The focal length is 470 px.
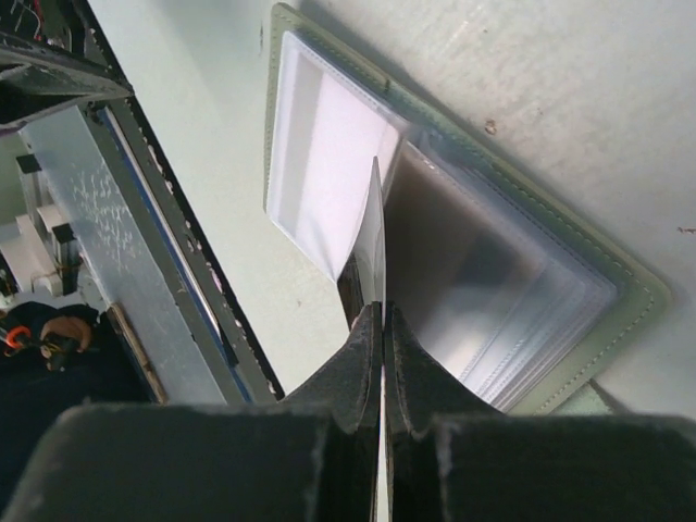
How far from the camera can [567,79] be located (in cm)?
10.8

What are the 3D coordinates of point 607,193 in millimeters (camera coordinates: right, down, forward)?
(64, -17, 110)

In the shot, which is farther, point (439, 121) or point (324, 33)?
point (324, 33)

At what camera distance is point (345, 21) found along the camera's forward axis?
0.157 m

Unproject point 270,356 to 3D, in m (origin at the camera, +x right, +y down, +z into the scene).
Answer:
(-0.053, 0.065, 0.328)

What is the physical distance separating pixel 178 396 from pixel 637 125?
633 mm

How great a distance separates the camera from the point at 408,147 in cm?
14.0

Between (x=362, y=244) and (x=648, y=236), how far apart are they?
0.096 metres

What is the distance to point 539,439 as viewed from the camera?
0.101 feet

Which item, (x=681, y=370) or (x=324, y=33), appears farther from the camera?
(x=324, y=33)

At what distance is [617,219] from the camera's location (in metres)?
0.110

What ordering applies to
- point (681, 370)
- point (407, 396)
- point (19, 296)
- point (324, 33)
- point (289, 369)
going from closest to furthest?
1. point (407, 396)
2. point (681, 370)
3. point (324, 33)
4. point (289, 369)
5. point (19, 296)

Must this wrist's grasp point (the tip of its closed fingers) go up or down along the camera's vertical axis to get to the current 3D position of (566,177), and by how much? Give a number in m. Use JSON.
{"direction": "up", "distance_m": 0.039}

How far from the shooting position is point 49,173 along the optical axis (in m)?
0.727

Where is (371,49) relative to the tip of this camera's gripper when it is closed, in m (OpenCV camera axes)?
(-0.004, -0.086, 0.004)

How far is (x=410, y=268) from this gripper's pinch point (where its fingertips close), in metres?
0.018

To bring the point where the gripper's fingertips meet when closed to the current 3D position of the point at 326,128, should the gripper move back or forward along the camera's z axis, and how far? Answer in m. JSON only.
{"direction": "forward", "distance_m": 0.019}

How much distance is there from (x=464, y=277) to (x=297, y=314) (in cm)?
14.9

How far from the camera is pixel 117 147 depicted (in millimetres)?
404

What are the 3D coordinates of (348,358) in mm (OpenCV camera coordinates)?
(0, 21, 100)

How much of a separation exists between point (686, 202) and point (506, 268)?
1.78 inches

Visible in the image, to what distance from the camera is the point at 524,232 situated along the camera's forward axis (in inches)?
4.64

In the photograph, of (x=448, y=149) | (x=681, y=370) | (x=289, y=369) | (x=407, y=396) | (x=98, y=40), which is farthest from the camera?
(x=98, y=40)

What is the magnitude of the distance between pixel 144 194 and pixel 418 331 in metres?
0.315

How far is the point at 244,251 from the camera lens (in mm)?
296

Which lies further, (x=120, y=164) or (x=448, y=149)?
(x=120, y=164)

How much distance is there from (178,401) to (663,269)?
639 millimetres
